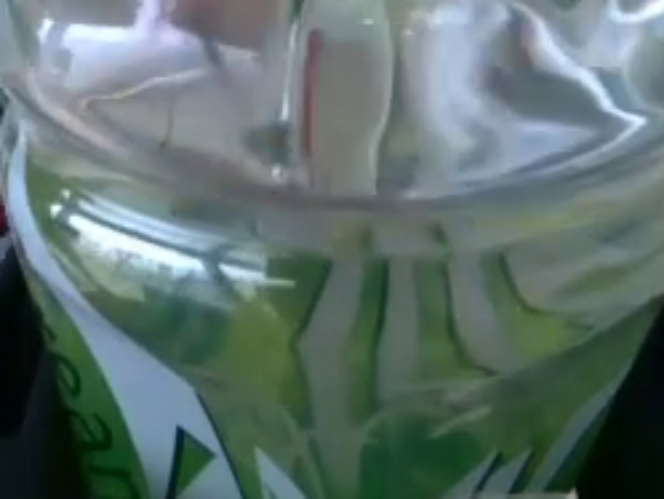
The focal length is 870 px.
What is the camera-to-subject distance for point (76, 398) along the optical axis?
83 millimetres

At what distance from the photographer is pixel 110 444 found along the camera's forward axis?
83mm

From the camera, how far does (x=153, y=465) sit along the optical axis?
3.24 inches

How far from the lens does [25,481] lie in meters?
0.07

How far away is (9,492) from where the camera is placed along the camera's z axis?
0.07 meters

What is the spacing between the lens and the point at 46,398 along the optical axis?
82mm
